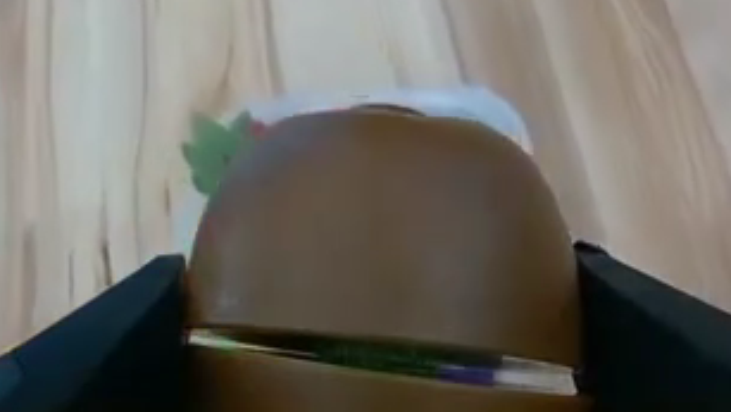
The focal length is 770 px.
Question: Depth of the surface at <222, 398> from the viewer, in meters?
Answer: 0.085 m

Question: Roughly how much farther back than the surface at <360, 375> is the surface at <96, 244>, in meters?
Answer: 0.273 m

Question: Say how far the surface at <396, 210> is from the surface at <544, 215>. Report lengths in meters.
Answer: 0.019 m

Question: What's the range from the camera to the surface at <544, 215>, in meters?
Answer: 0.094 m

Question: Estimate how far from the lens the surface at <315, 256> is. Report lengths in meters.
Answer: 0.085 m

Question: How much distance separates the camera from the surface at <396, 210>, in meters?
Answer: 0.086 m

Question: What's the distance to the surface at <251, 246> from the camera position, in meters?
Answer: 0.088 m

